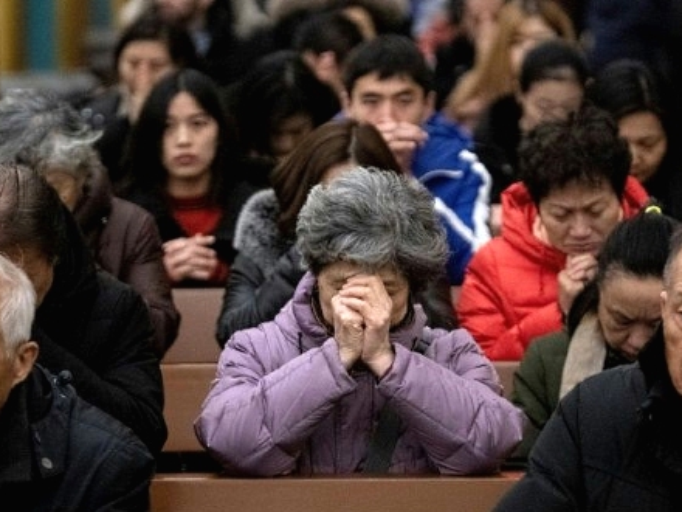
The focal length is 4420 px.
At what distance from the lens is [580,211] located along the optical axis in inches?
493

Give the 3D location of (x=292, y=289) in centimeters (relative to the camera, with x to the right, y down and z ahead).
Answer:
(-13, 9, 1176)

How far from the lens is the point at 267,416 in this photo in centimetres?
982

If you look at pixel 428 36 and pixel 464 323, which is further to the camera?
pixel 428 36

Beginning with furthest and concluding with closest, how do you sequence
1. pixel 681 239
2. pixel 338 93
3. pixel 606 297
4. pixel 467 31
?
pixel 467 31 → pixel 338 93 → pixel 606 297 → pixel 681 239

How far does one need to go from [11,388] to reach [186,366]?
3.12m

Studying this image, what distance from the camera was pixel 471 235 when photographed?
1409 centimetres

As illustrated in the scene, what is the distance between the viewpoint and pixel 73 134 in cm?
1269

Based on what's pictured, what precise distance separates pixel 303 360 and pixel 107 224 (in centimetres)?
313

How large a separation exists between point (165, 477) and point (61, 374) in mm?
763

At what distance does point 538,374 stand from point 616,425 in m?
2.36

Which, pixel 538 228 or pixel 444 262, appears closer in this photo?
pixel 444 262

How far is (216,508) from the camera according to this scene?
33.0 ft

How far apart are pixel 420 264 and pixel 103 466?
4.09ft

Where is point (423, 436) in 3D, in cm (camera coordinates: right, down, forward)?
(19, 40, 988)

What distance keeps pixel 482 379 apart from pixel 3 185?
1182 millimetres

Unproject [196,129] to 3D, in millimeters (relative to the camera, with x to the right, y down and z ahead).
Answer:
(-482, -420, 14702)

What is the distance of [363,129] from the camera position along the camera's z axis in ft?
40.0

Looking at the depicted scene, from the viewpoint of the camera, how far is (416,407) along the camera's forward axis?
9.72m

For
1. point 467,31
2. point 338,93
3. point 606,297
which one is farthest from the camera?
point 467,31

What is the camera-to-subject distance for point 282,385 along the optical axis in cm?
976

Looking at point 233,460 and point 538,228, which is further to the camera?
point 538,228

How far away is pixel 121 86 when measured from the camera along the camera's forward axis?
17569mm
